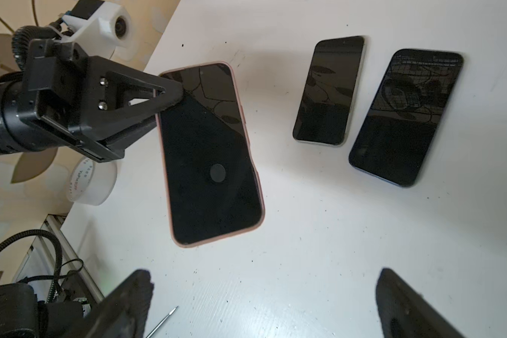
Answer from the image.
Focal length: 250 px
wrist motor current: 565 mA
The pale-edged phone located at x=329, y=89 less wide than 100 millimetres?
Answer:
yes
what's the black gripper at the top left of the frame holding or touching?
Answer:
a phone with a pinkish edge
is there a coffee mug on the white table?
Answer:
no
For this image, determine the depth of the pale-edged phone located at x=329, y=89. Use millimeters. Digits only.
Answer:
334
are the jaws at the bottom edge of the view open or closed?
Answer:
They are open, with a wide gap between them.
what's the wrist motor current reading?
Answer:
565 mA
